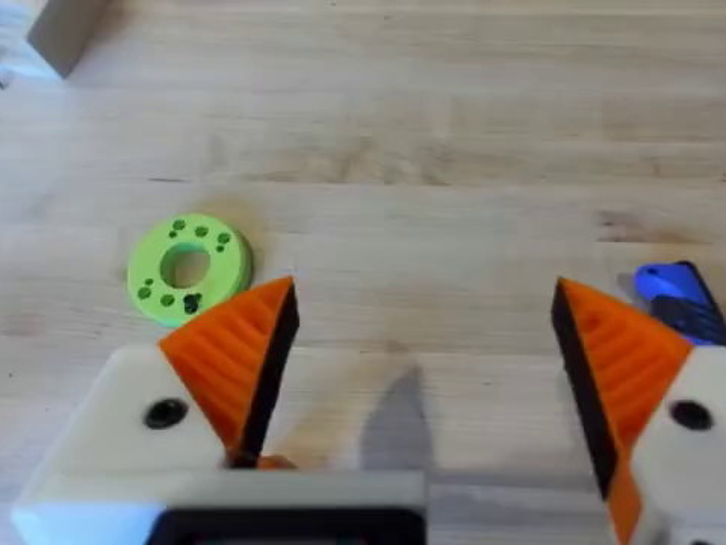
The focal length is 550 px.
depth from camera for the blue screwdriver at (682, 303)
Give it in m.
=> About 0.36 meters
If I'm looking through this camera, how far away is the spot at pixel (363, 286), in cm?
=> About 43 centimeters
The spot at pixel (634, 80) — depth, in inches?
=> About 18 inches
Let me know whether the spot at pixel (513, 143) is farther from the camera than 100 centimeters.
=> No
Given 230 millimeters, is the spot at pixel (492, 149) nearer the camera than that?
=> No
